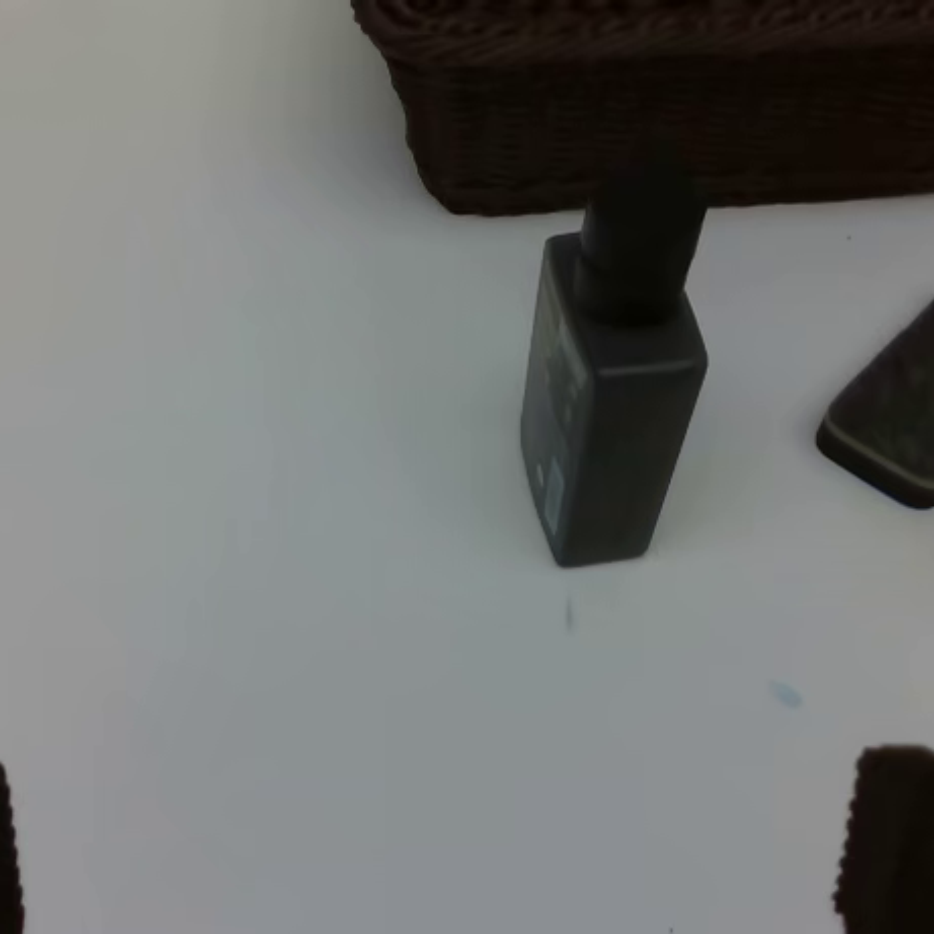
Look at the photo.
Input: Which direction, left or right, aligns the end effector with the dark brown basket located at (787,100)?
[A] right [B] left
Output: [A]
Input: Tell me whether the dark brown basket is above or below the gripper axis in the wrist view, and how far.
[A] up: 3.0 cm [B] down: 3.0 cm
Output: [A]
